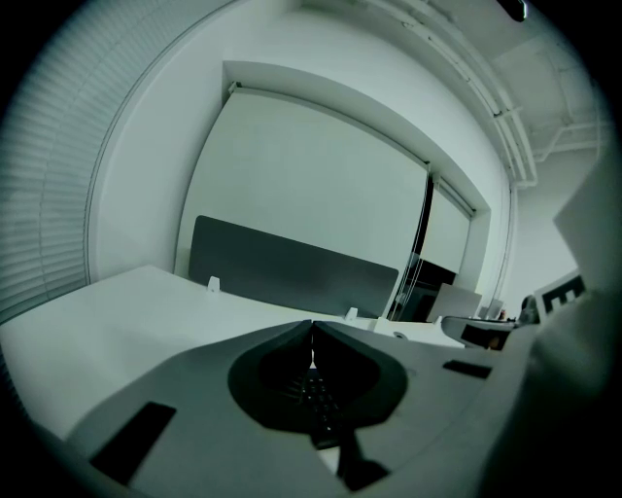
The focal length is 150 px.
[INFO] the spot at pixel (242,140) distance from lens (millimeters): 542
[INFO] lens-to-spot at pixel (347,244) distance (millimeters): 697
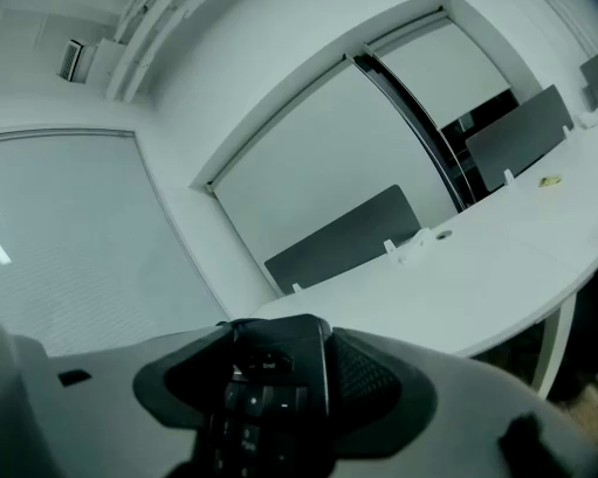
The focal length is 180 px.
[INFO] the spot at pixel (386,240) distance from lens (millimeters): 777
[INFO] lens-to-spot at pixel (286,141) distance (millimeters): 978
